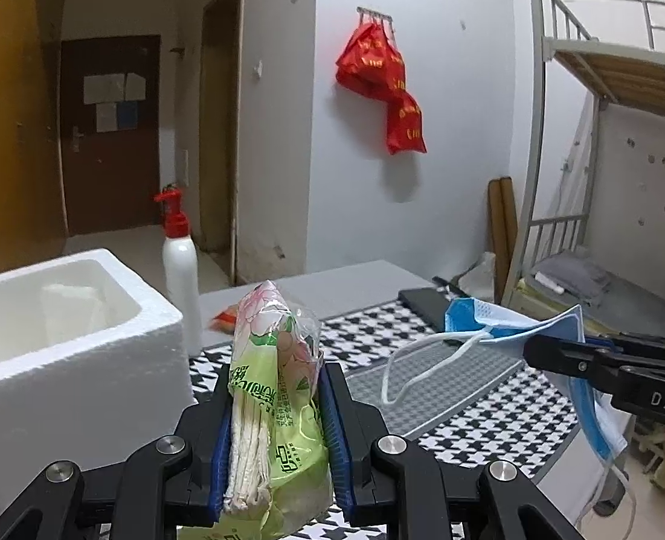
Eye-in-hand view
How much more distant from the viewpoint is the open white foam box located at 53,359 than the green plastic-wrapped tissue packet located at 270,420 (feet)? Something like 0.2 feet.
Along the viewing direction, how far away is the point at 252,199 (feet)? The point at 252,199 sits about 6.6 feet away.
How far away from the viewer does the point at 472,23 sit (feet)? About 5.7 feet from the camera.
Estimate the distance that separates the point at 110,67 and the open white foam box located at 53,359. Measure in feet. Roughly 12.8 feet.
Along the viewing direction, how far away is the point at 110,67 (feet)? It's roughly 9.2 feet from the lens.
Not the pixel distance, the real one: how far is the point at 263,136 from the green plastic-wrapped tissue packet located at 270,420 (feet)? It comes to 6.1 feet.
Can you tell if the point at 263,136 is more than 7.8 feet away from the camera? No.
